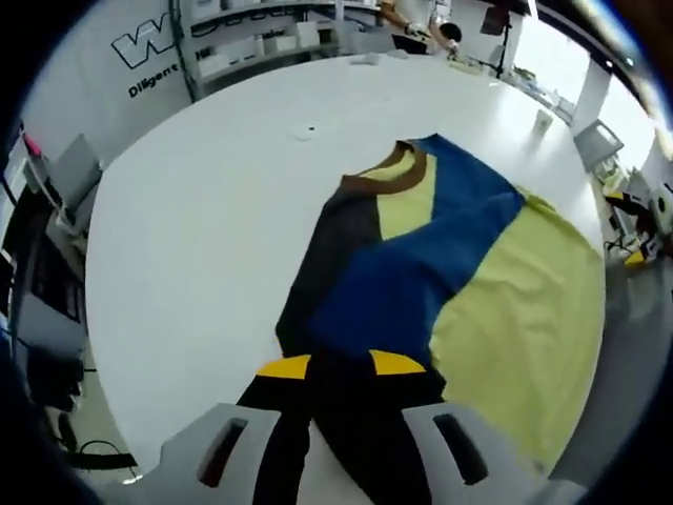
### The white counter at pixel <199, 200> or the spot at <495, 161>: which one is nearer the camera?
Comparing the white counter at pixel <199, 200> with the spot at <495, 161>, the nearer to the camera is the white counter at pixel <199, 200>.

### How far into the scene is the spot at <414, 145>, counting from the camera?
Along the camera's viewing axis, the spot at <414, 145> is 28.9 cm out.

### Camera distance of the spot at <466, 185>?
The z-distance from the camera to the spot at <466, 185> is 25.3 cm.

